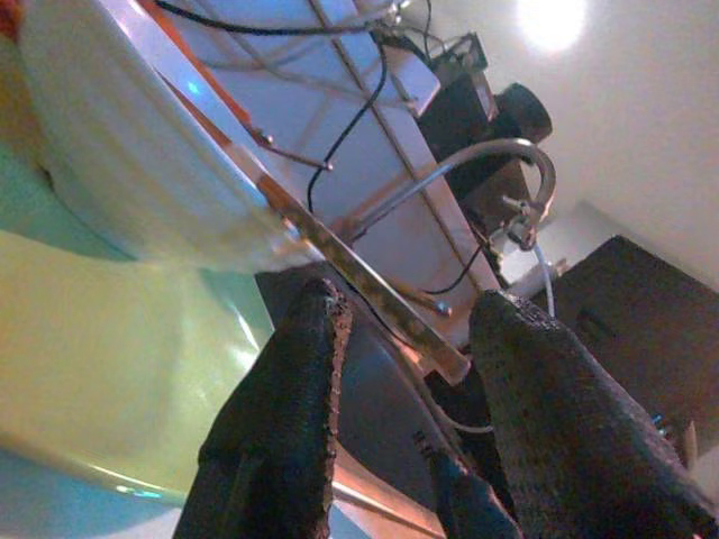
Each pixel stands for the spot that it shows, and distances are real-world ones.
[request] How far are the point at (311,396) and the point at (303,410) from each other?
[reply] 0.3cm
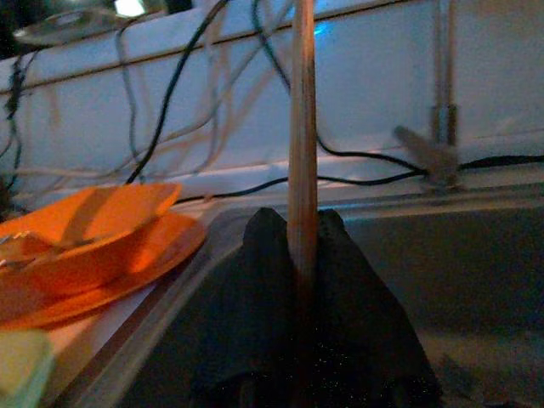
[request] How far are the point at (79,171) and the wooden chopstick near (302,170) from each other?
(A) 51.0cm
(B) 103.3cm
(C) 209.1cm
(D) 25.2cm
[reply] A
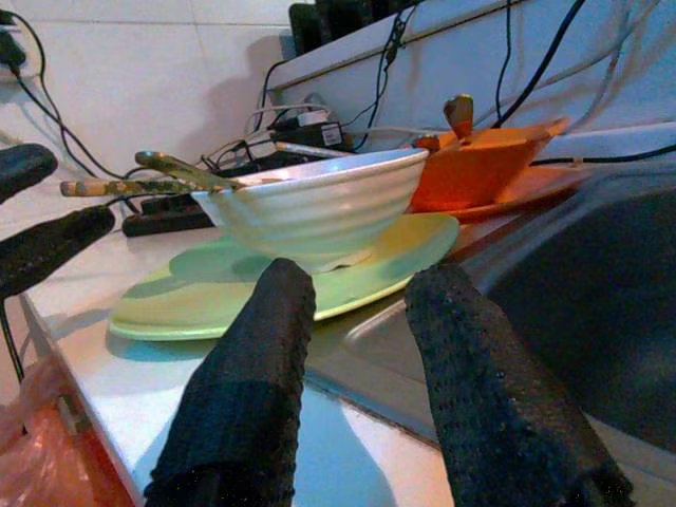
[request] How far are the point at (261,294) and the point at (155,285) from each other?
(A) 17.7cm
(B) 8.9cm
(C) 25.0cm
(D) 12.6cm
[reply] C
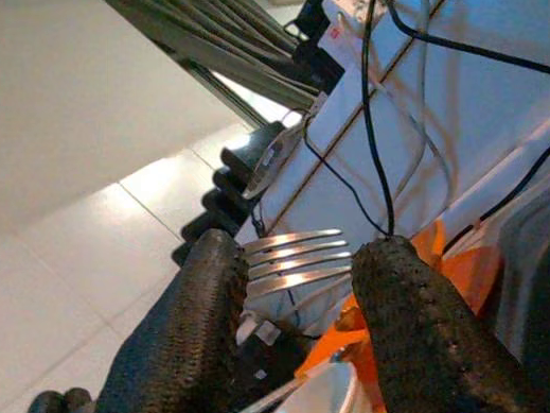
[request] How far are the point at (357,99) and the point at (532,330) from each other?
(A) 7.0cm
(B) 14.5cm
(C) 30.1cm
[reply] C
